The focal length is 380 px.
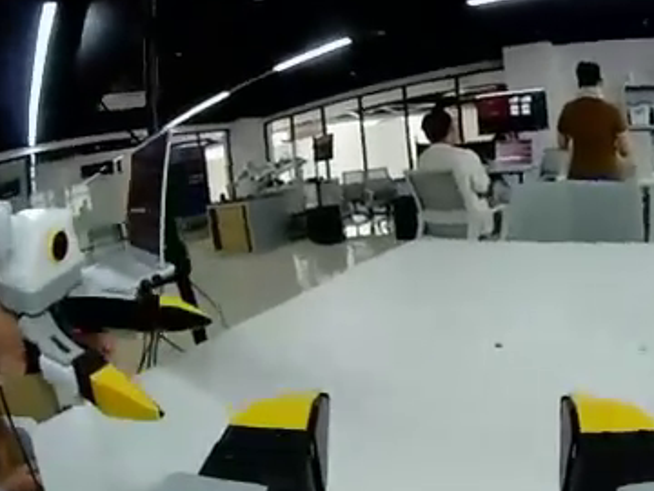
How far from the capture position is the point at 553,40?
432.0 cm

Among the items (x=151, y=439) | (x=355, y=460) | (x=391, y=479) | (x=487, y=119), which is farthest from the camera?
(x=487, y=119)

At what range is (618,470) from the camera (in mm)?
55

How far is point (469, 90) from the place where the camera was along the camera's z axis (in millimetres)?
5206

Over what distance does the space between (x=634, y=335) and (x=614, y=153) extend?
2082 millimetres

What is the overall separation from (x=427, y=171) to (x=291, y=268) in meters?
2.12

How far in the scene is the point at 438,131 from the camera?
2.40m

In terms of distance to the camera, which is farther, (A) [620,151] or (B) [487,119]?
(B) [487,119]

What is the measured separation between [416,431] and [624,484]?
352 mm

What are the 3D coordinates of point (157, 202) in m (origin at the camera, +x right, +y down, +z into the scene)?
(-0.322, -0.073, 0.667)

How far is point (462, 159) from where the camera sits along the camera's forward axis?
219.8cm

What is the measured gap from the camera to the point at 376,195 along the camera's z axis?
5.28 metres

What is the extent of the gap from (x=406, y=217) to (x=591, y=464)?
4653 millimetres

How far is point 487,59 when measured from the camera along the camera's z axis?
195.08 inches

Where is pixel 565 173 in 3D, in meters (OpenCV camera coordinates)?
(1.565, -0.484, 2.167)

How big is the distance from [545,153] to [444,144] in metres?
1.22

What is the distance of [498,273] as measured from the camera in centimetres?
79.4

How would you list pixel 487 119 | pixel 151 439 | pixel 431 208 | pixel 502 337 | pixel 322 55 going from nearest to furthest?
1. pixel 151 439
2. pixel 502 337
3. pixel 431 208
4. pixel 487 119
5. pixel 322 55

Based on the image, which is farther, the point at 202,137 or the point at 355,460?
the point at 202,137

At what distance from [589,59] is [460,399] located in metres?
5.75

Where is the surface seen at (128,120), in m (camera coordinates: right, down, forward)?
(-3.285, -1.847, 5.318)

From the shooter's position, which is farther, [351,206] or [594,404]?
[351,206]

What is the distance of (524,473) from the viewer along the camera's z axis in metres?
0.27
